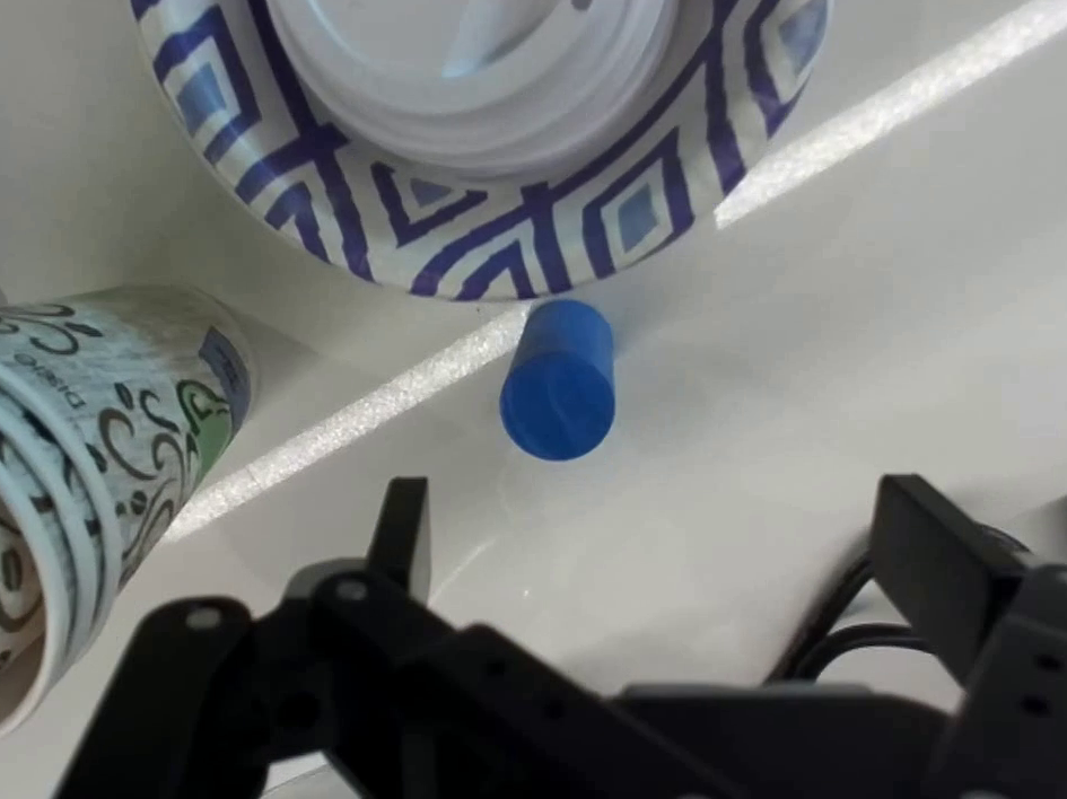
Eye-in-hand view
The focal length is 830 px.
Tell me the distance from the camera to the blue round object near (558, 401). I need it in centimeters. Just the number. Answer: 20.3
